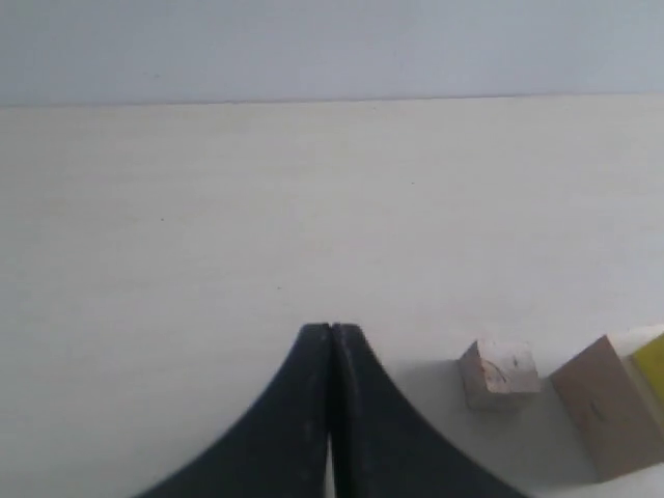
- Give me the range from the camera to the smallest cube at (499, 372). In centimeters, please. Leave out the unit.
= 35.9
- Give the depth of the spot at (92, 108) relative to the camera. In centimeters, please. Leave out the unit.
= 52.4
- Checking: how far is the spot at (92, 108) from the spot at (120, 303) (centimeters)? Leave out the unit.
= 23.2
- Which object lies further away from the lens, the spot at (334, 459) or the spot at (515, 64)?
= spot at (515, 64)
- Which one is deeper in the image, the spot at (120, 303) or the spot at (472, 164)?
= spot at (472, 164)
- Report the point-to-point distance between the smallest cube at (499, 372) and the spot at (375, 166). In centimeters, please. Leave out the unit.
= 24.3
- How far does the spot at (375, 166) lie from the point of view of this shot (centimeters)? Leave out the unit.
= 52.3
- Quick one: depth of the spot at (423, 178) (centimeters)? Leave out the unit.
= 52.0
